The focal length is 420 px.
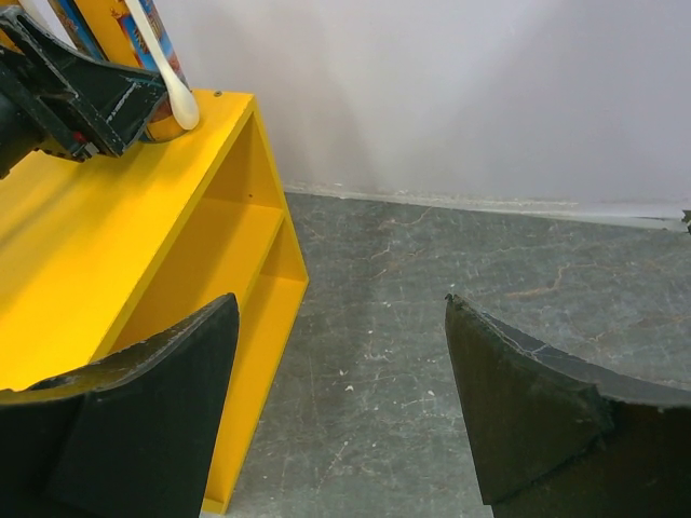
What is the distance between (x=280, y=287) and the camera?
0.672 metres

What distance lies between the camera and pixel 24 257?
1.028 ft

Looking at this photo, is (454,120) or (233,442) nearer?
(233,442)

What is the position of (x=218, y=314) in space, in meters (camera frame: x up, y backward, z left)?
(-0.016, -0.125, 0.038)

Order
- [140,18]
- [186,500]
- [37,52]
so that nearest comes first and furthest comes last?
[186,500] → [37,52] → [140,18]

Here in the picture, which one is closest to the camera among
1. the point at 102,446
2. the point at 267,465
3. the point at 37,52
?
the point at 102,446

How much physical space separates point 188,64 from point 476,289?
562 mm

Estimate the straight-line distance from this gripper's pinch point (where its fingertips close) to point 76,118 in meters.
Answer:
0.246

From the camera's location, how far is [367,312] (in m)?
0.651

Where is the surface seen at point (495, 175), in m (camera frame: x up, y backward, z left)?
(0.140, -0.692, -0.247)

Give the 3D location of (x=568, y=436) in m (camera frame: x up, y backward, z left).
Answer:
(-0.029, -0.069, -0.037)

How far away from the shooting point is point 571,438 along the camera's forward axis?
0.068m

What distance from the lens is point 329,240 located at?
0.737 metres

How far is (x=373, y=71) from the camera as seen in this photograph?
1.917 ft

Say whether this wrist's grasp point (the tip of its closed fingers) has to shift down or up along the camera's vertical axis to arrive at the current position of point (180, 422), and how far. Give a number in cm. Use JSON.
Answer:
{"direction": "down", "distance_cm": 2.1}

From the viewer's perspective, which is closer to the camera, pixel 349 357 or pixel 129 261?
pixel 129 261

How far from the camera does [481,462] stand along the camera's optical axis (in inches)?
4.40

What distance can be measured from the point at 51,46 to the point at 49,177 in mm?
146

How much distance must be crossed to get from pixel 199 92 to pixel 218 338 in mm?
365

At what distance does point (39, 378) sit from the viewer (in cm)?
25.6

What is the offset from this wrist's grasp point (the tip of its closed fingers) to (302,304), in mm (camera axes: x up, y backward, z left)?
(-54, -518, 65)

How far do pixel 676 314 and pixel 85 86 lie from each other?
757 mm

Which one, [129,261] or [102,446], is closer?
[102,446]

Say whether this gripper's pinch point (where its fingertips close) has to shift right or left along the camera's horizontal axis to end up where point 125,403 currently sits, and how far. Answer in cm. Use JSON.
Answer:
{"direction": "left", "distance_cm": 3.6}

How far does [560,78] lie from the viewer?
0.542m

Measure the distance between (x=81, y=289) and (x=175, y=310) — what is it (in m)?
0.154

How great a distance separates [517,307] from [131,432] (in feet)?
2.085
